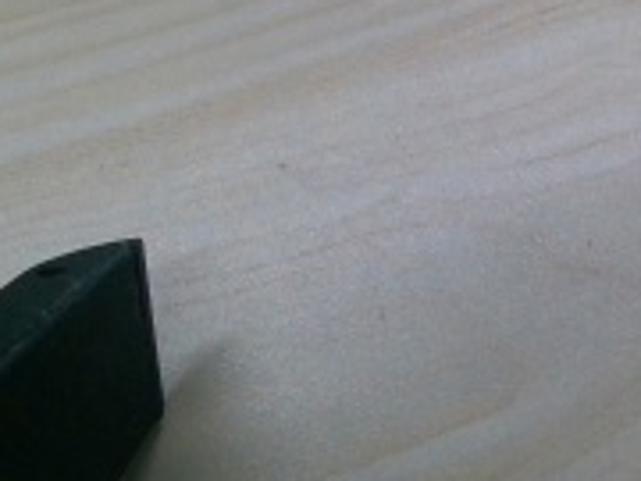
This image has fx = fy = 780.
Operator: How far is pixel (614,87) from me, looking through this camera?
Robot: About 11.4 centimeters.
Operator: Relative to the camera, is pixel (137,365) farther off than pixel (105,55)? Return a boolean.
Robot: False
Operator: Please determine how far apart pixel (179,407) and pixel (461,58) are.
Robot: About 6.6 centimeters.
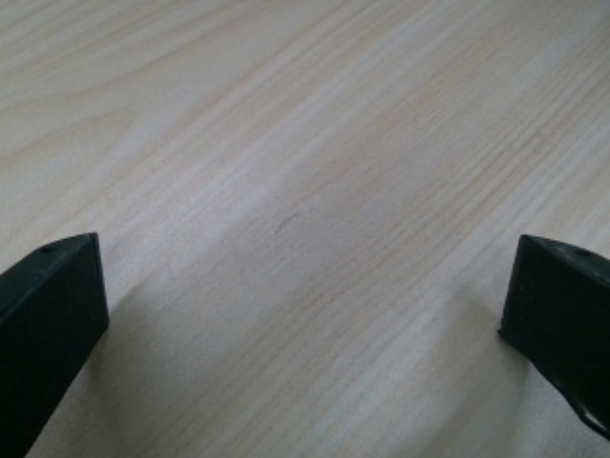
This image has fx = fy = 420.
Operator: How far is pixel (521,203) from me, looking through this camera?
Robot: About 11.8 centimeters.
Operator: Relative to the camera, is pixel (492,395) farther off than pixel (582,168)? Return a boolean.
Robot: False
Operator: Please determine how far apart pixel (582,168) and pixel (73,27) are.
Robot: About 16.8 centimeters.
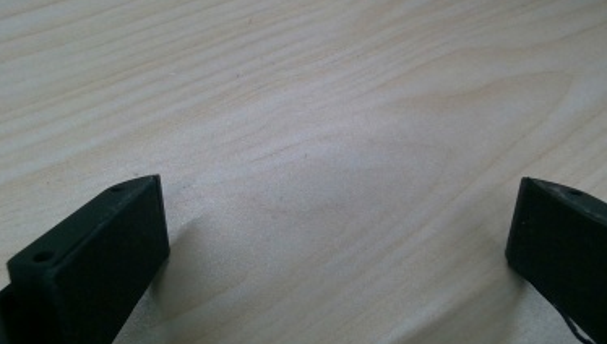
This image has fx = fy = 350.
Operator: How far is pixel (388,26) from me, looking through this camera?
Robot: About 13.6 centimeters.
Operator: Please determine how far apart pixel (231,163) and pixel (388,26) are.
Robot: About 8.1 centimeters.
